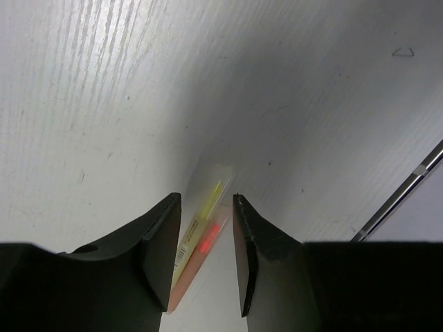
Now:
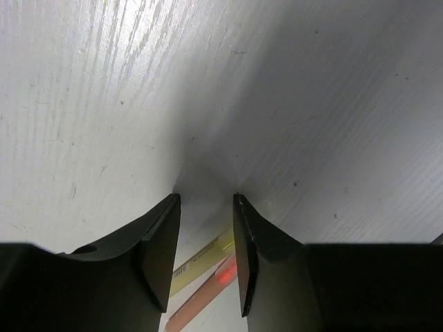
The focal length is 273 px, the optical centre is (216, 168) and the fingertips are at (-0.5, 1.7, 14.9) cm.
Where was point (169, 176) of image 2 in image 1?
[166, 159]
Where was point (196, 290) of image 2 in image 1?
[186, 267]
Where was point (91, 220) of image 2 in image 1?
[95, 203]
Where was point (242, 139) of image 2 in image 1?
[226, 126]
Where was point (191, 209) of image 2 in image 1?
[184, 187]
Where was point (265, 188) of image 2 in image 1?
[245, 167]
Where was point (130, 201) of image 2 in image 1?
[132, 183]
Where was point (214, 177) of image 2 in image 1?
[204, 158]
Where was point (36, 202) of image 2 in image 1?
[46, 188]
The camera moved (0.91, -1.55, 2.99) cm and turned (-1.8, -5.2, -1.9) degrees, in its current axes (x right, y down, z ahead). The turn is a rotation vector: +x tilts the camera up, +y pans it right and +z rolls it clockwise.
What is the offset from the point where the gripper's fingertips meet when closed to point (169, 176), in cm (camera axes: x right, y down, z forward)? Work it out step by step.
Match in image 1: (166, 159)
Lens distortion: small
With the camera's turn undone = (166, 159) rotated by (1.8, 5.2, 1.9) degrees = (192, 149)
Parallax in y = 149 - 176 = -27 px
Pixels from centre = 149 - 168 = -19 px
Depth = (focal length * move down - pixels from centre * move ahead) / parallax = (273 * (-1.55) - (-19) * 2.99) / (-27) = (-423.15 - (-56.81)) / (-27) = -366.34 / (-27) = 13.6 cm
Right of the camera = (x - centre x) * depth / focal length = (169 - 216) * 13.6 / 273 = -2.3 cm
Down from the camera = (y - centre y) * depth / focal length = (176 - 168) * 13.6 / 273 = 0.4 cm
From the fingertips = (right, down, depth) - fingertips = (-2.3, 0.4, 13.6) - (-0.5, 1.7, 14.9) = (-1.8, -1.3, -1.3) cm
Is that point where the fingertips would close? no
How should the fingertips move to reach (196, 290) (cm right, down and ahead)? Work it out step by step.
Match in image 1: (186, 267)
Lens distortion: small
With the camera's turn undone = (186, 267) rotated by (1.8, 5.2, 1.9) degrees = (208, 256)
Parallax in y = 256 - 290 = -34 px
Pixels from centre = 256 - 168 = 88 px
Depth = (focal length * move down - pixels from centre * move ahead) / parallax = (273 * (-1.55) - 88 * 2.99) / (-34) = (-423.15 - 263.12) / (-34) = -686.27 / (-34) = 20.2 cm
Right of the camera = (x - centre x) * depth / focal length = (196 - 216) * 20.2 / 273 = -1.5 cm
Down from the camera = (y - centre y) * depth / focal length = (290 - 168) * 20.2 / 273 = 9.0 cm
From the fingertips = (right, down, depth) - fingertips = (-1.5, 9.0, 20.2) - (-0.5, 1.7, 14.9) = (-1.0, 7.3, 5.3) cm
Is that point where the fingertips would close? no
